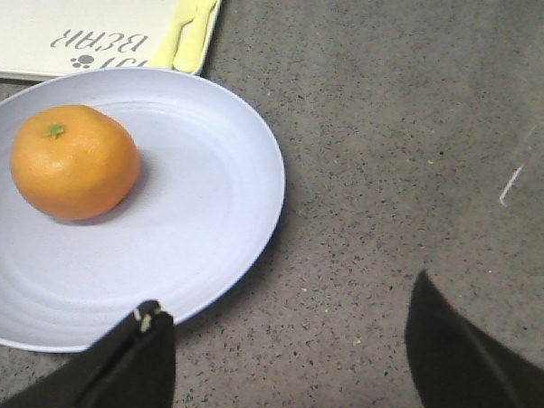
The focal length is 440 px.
Before approaching the yellow utensil at [189, 53], the arm must first move 85 millimetres to the left and 58 millimetres up.
Relative to where the gripper currently aims, the orange at [75, 162] lies 122 millimetres to the left and 3 millimetres up.
The side of the gripper that the plate at [195, 221] is on is the left.
Measured in the wrist cam image, the cutting board at [47, 40]'s vertical distance from the end effector's aim line is 69 millimetres up.
Looking down the gripper's axis, the fingertips are behind the plate at [195, 221] by 178 millimetres.
